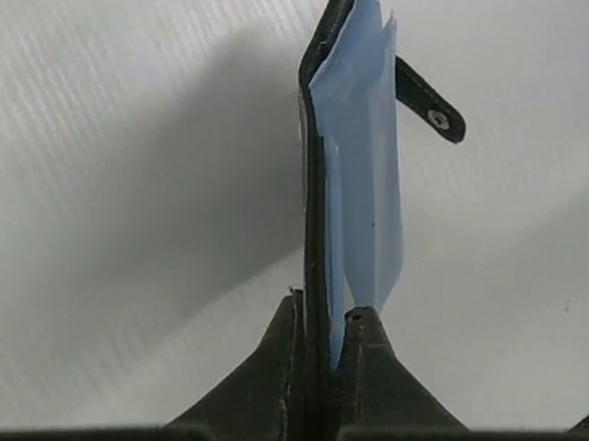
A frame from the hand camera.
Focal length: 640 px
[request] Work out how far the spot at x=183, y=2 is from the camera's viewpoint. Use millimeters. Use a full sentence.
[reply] The camera is separated from the spot at x=183, y=2 by 241 millimeters.
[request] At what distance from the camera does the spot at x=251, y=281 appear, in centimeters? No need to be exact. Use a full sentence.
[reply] Measured from the camera, the spot at x=251, y=281 is 26 centimeters away.
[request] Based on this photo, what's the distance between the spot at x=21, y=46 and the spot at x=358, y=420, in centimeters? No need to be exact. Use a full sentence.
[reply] Between the spot at x=21, y=46 and the spot at x=358, y=420, the distance is 19 centimeters.
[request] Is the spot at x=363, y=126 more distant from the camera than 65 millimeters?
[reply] Yes
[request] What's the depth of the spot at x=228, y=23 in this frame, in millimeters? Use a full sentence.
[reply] The distance from the camera to the spot at x=228, y=23 is 247 millimeters.
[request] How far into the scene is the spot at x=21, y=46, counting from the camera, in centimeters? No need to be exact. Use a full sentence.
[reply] From the viewpoint of this photo, the spot at x=21, y=46 is 22 centimeters away.
